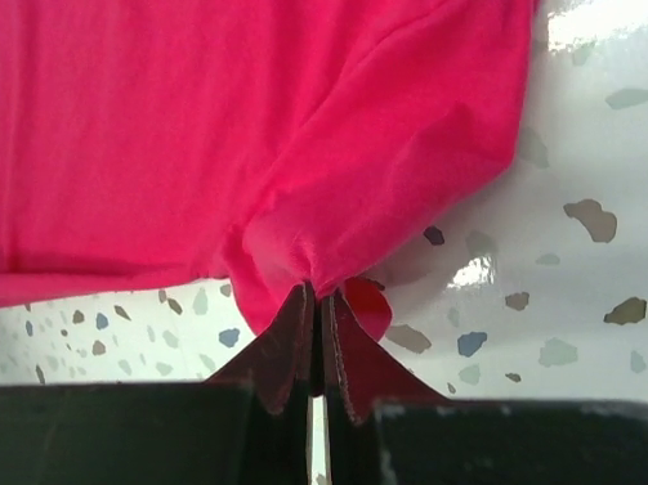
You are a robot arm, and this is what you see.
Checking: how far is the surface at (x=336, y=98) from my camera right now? 21.3 cm
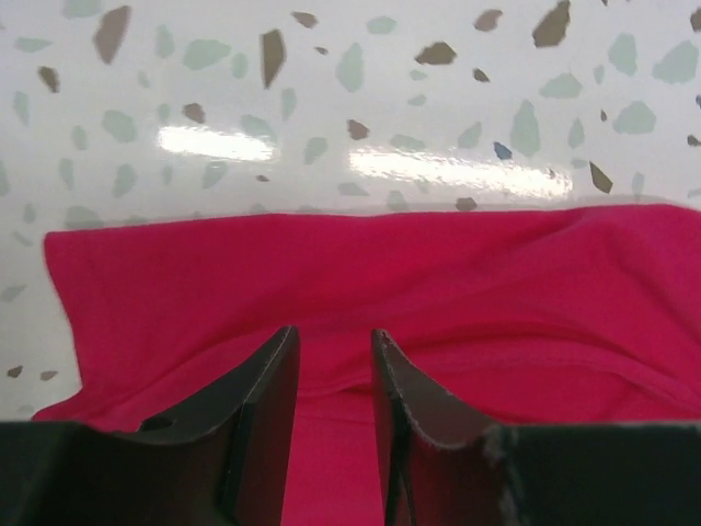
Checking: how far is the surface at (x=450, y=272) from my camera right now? 21.2 cm
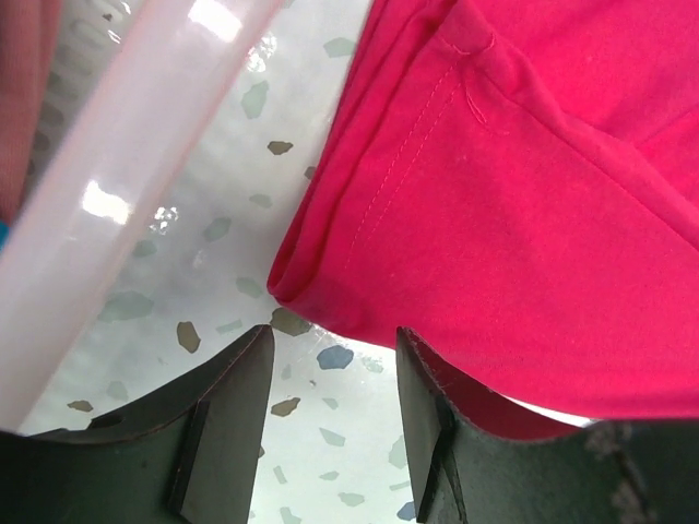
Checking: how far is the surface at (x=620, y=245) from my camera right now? 19.5 cm
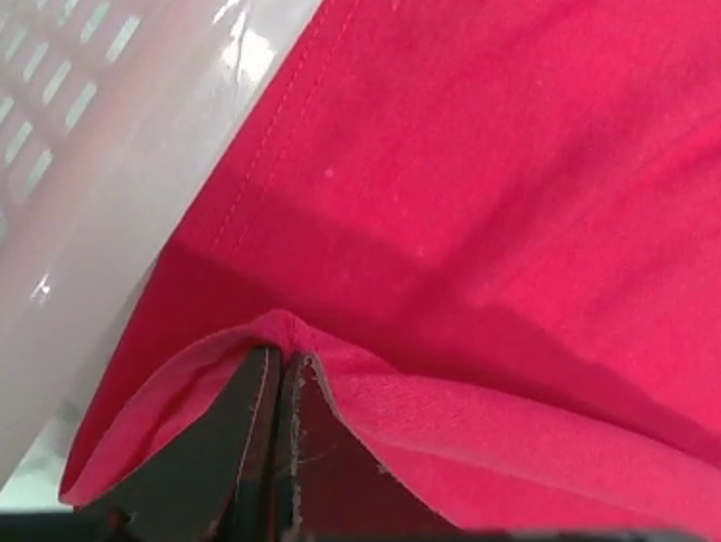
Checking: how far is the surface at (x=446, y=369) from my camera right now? 24.1 cm
